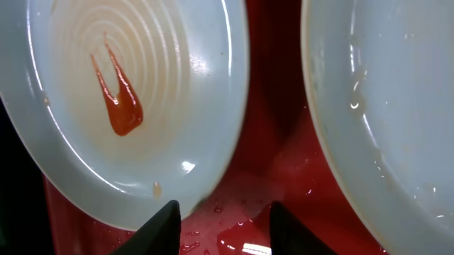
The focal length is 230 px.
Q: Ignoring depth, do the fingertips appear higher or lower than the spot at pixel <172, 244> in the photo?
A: Higher
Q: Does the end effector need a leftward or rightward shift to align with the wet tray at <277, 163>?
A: Right
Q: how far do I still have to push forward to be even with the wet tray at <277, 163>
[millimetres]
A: Around 15 mm
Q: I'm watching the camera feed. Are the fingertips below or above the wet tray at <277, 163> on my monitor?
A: Below
